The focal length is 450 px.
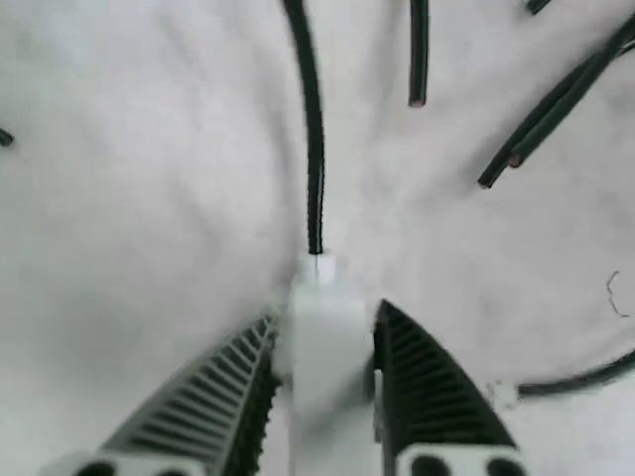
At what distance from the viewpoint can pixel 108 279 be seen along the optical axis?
121mm

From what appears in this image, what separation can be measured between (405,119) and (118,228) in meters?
0.077

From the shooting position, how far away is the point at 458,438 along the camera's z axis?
0.082 meters

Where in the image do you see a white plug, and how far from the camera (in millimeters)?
(327, 367), 105 millimeters

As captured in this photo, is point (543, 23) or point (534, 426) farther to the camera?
point (534, 426)

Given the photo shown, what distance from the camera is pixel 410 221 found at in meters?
0.115

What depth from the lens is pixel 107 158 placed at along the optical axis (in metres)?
0.110

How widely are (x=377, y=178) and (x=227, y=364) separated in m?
0.056

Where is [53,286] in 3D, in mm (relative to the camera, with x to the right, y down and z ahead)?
(-68, 15, 121)

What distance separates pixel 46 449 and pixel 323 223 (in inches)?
4.57

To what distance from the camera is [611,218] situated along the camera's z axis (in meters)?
0.117

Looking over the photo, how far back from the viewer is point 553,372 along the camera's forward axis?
0.135 meters

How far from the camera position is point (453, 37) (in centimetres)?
10.0

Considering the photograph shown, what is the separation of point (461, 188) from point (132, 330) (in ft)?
0.316

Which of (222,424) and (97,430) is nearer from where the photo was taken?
(222,424)

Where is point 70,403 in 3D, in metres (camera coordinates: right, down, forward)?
(-0.071, 0.052, 0.136)

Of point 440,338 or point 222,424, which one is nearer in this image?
point 222,424

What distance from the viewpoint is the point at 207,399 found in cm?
9.2
